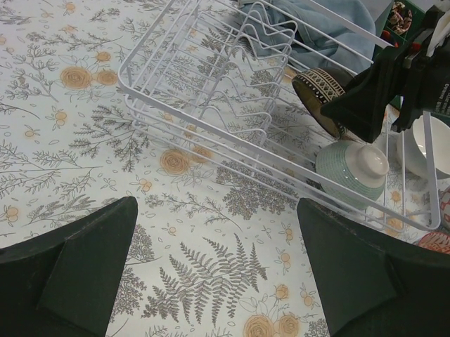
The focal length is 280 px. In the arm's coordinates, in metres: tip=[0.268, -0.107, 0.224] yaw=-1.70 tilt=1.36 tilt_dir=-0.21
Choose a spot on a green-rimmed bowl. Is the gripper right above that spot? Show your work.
Green-rimmed bowl: pixel (355, 165)
Going straight down, the gripper lands at: (161, 260)
Error right in the picture ≈ 0.240 m
Error up in the picture ≈ 0.125 m
Picture right, in the arm's axes = (cos(yaw), sin(yaw)) = (cos(-1.70), sin(-1.70)) = (-0.129, -0.992)
Picture up, in the arm's axes = (-sin(yaw), cos(yaw)) = (0.992, -0.129)
Move = error right × picture right + error up × picture up = 0.240 × (-0.129, -0.992) + 0.125 × (0.992, -0.129) = (0.093, -0.254) m
New position = tip + move = (0.268, -0.107) + (0.093, -0.254) = (0.361, -0.361) m
Distance to move = √(0.093² + (-0.254)²) = 0.270 m
Lined up (within 0.02 m)? 0.270 ≥ 0.02, so no
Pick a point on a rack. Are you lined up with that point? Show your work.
Rack: pixel (209, 98)
Going straight down, the gripper lands at: (161, 260)
Error right in the picture ≈ 0.048 m
Error up in the picture ≈ 0.242 m
Picture right, in the arm's axes = (cos(yaw), sin(yaw)) = (cos(-1.70), sin(-1.70)) = (-0.129, -0.992)
Picture up, in the arm's axes = (-sin(yaw), cos(yaw)) = (0.992, -0.129)
Move = error right × picture right + error up × picture up = 0.048 × (-0.129, -0.992) + 0.242 × (0.992, -0.129) = (0.234, -0.079) m
New position = tip + move = (0.268, -0.107) + (0.234, -0.079) = (0.502, -0.186) m
Distance to move = √(0.234² + (-0.079)²) = 0.247 m
Lined up (within 0.02 m)? 0.247 ≥ 0.02, so no
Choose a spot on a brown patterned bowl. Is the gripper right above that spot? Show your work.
Brown patterned bowl: pixel (318, 86)
Going straight down, the gripper lands at: (161, 260)
Error right in the picture ≈ 0.162 m
Error up in the picture ≈ 0.207 m
Picture right, in the arm's axes = (cos(yaw), sin(yaw)) = (cos(-1.70), sin(-1.70)) = (-0.129, -0.992)
Picture up, in the arm's axes = (-sin(yaw), cos(yaw)) = (0.992, -0.129)
Move = error right × picture right + error up × picture up = 0.162 × (-0.129, -0.992) + 0.207 × (0.992, -0.129) = (0.184, -0.187) m
New position = tip + move = (0.268, -0.107) + (0.184, -0.187) = (0.452, -0.294) m
Distance to move = √(0.184² + (-0.187)²) = 0.262 m
Lined up (within 0.02 m)? 0.262 ≥ 0.02, so no
